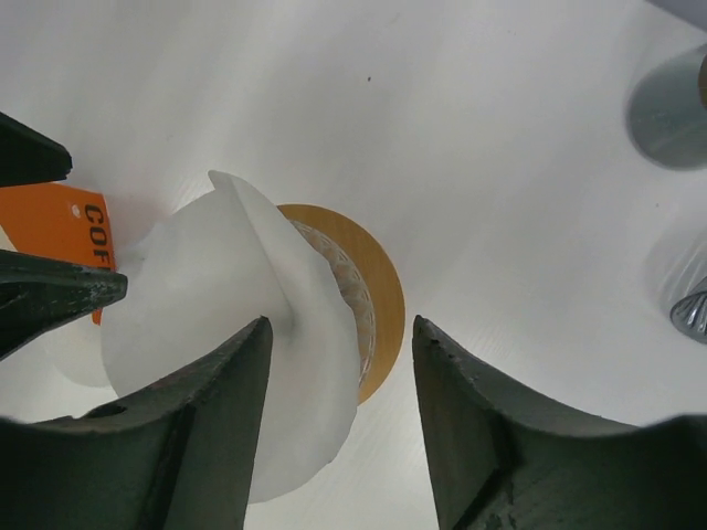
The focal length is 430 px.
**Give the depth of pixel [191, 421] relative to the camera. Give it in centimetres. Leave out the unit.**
7.2

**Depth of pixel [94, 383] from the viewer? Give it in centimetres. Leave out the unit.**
40.3

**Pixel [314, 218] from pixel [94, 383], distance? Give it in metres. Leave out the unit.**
0.311

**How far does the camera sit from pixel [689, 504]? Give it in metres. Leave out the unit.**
0.036

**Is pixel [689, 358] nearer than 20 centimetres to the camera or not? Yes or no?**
no

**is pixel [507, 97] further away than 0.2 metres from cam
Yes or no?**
yes

